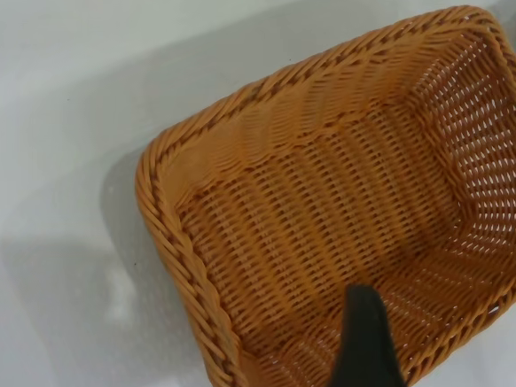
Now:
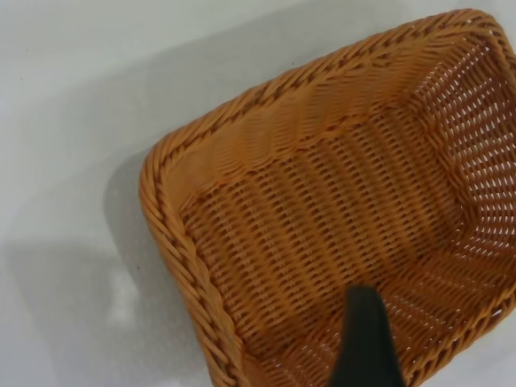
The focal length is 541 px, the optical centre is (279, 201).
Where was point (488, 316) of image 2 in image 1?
[485, 313]
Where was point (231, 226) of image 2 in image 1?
[229, 222]
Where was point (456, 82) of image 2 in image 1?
[453, 79]
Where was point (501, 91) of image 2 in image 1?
[498, 88]
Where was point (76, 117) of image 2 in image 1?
[73, 113]
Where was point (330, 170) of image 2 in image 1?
[327, 167]
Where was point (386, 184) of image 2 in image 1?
[383, 181]
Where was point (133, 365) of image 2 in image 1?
[130, 362]
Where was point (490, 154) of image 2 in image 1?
[488, 151]
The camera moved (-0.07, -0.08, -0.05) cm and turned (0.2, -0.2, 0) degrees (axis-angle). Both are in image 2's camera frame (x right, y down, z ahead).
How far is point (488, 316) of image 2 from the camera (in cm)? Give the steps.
In image 1: (485, 313)
Lens distortion: small
With the camera's turn undone = (485, 313) rotated by (-0.2, 0.2, 0) degrees = (487, 315)
Shift in x = 487 - 488 = -1 px, too small to triangulate
Depth ~ 36.8 cm
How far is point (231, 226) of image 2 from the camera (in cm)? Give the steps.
In image 1: (229, 222)
Lens distortion: small
With the camera's turn undone = (229, 222) rotated by (-0.2, 0.2, 0) degrees = (231, 224)
Shift in y = 224 - 226 = -2 px, too small to triangulate
Depth ~ 38.1 cm
